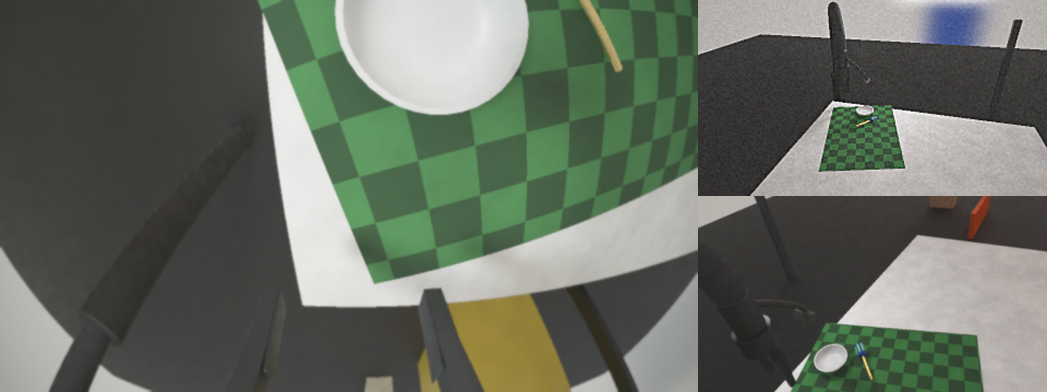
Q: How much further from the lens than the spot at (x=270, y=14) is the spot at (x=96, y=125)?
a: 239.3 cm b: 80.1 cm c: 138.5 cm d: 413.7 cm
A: b
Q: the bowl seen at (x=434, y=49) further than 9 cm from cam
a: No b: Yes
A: b
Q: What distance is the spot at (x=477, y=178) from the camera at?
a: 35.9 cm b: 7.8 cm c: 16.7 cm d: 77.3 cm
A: c
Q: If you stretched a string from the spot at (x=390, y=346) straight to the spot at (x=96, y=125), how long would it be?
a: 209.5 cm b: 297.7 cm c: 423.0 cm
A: a
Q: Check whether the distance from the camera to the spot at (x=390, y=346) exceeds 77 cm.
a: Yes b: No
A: a
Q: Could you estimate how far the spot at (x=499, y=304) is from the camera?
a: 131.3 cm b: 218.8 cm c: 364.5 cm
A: a
